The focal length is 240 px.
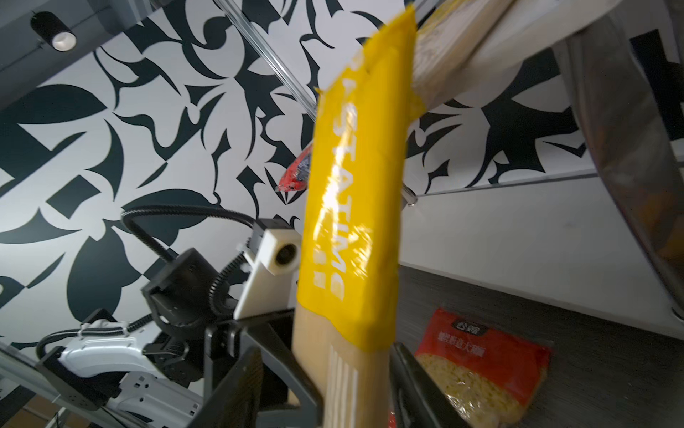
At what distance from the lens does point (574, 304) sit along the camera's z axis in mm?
273

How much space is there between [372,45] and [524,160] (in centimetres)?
59.0

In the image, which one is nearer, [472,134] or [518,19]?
[518,19]

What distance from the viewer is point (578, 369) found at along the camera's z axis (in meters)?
0.284

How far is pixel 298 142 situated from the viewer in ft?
2.877

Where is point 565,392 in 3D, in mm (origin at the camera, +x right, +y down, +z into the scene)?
(276, 191, 279)

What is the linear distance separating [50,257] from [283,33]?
844 mm

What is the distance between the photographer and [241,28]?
796 millimetres

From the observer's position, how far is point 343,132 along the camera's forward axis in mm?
134

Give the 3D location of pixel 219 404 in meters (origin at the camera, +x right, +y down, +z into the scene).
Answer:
(-0.030, 0.048, 0.065)

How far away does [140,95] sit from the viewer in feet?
2.251

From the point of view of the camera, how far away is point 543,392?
293 mm

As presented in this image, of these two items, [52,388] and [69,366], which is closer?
[69,366]

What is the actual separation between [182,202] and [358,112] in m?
0.757

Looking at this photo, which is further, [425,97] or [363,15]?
[363,15]

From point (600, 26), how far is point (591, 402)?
0.343 metres

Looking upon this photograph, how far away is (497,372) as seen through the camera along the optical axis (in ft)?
0.974

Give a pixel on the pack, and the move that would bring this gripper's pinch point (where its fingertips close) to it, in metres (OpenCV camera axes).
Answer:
(355, 222), offset (0.012, -0.048, 0.024)
